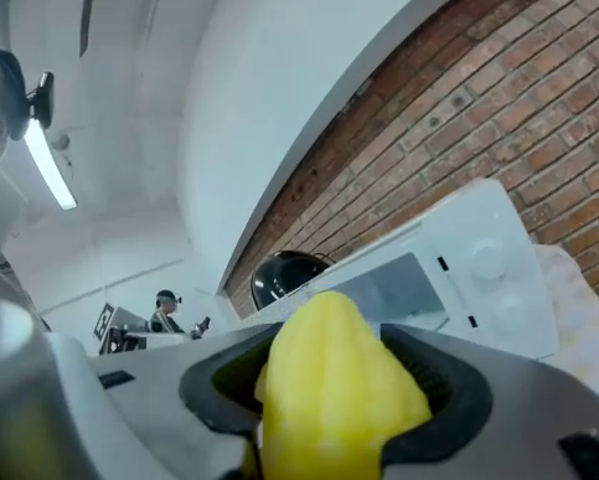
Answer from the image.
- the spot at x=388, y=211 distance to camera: 52.4 centimetres
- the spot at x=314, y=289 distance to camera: 42.2 centimetres
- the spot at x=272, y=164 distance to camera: 69.5 centimetres
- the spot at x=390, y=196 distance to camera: 50.7 centimetres
